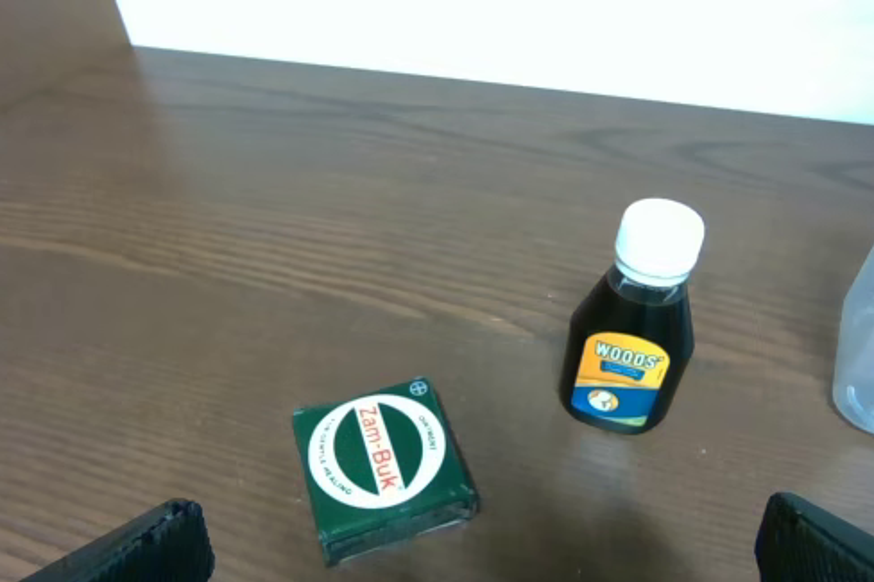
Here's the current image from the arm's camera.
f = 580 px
Determine the axial distance between the fingertips and the white cap. A rough figure will do.
=> Looks like 14 cm.
The dark bottle: left or right of the hand?
=> My answer: right.
remaining gripper advance to the dark bottle? A rough figure will do.
=> Roughly 14 cm.
In the gripper's camera frame: up or down to point at the white cap?
=> Up, as the camera sees it.
In image terms, is the white cap left of the end effector? True or false?
=> False
